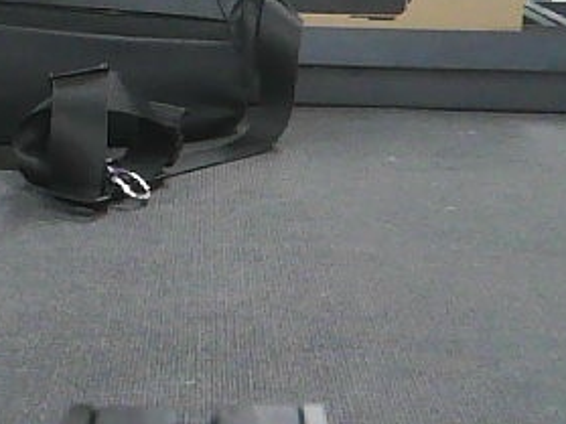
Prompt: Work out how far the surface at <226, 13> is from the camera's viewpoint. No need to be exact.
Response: 81 cm

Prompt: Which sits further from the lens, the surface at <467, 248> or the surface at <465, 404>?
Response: the surface at <467, 248>

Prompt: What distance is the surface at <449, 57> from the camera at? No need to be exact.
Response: 94 cm

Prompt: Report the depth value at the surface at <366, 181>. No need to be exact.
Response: 74 cm

